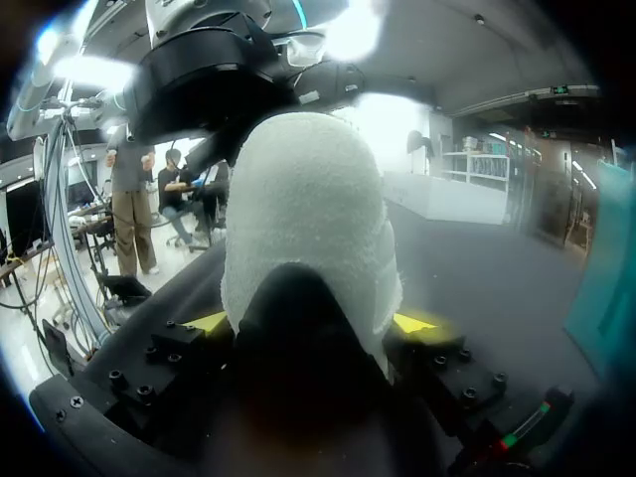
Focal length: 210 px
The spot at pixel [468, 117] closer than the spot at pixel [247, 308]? no
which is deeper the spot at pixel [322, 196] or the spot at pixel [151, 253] The spot at pixel [151, 253].
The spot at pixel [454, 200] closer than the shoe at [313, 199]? no
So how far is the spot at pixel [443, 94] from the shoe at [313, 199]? My estimate is 214.8 inches.
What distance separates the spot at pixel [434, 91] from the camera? Around 130.6 inches.
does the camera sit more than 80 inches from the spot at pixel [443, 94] yes
